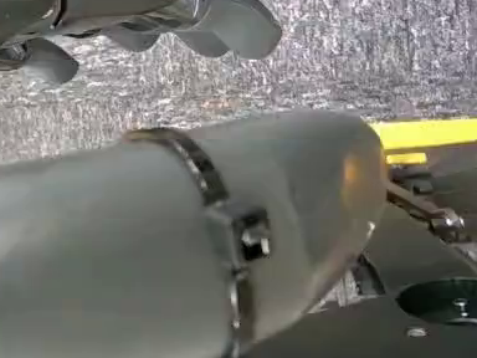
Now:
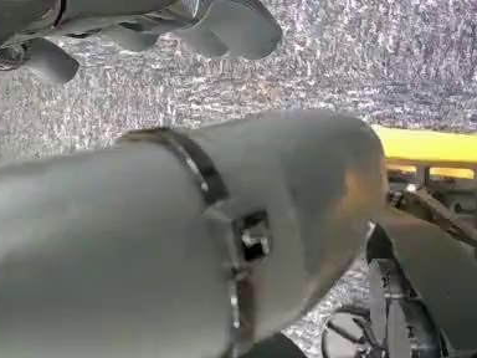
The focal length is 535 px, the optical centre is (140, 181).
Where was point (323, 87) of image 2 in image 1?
[279, 94]
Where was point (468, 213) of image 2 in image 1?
[427, 193]
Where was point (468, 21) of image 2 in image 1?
[401, 17]
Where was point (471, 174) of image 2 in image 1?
[424, 157]
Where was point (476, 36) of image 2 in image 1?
[410, 30]
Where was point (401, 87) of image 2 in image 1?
[350, 85]
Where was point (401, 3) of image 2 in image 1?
[339, 7]
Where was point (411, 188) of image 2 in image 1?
hidden
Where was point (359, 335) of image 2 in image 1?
hidden
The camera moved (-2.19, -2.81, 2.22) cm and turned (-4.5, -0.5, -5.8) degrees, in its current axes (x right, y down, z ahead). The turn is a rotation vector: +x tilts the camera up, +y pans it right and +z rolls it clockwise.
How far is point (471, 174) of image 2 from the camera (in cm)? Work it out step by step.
In image 1: (424, 157)
Lens distortion: small
Without the rotation = (424, 157) rotated by (4.5, 0.5, 5.8) degrees = (434, 144)
Parallax in x = 434 − 471 = -37 px
Pixels from centre = 434 − 140 = 294 px
Depth = (focal length × move right − pixels from centre × move ahead) ÷ parallax = (535 × (-2.19) − 294 × 2.22) ÷ (-37) = (-1171.65 − 652.68) ÷ (-37) = -1824.33 ÷ (-37) = 49.3 cm
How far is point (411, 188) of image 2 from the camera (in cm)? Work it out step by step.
In image 1: hidden, so can't triangulate
Depth by eye ≈ 49.5 cm
